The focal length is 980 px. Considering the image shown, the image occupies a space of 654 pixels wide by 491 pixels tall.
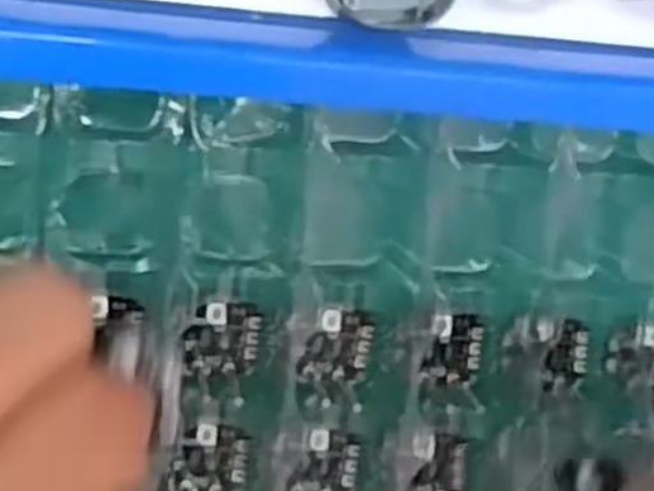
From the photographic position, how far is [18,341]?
5.68 inches

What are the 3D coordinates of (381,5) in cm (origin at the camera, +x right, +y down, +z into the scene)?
(1.2, -5.2, 21.2)

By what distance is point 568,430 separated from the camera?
0.264 metres

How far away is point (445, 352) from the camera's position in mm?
270

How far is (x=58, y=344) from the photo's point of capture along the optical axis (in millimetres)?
149

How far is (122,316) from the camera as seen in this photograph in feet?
0.807

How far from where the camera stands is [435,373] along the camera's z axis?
0.269 m

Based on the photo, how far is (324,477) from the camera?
26.9 cm

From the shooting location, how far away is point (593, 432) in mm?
268

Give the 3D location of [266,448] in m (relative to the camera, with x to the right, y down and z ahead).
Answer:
(-0.017, 0.052, 0.264)

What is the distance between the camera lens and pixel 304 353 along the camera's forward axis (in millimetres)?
261
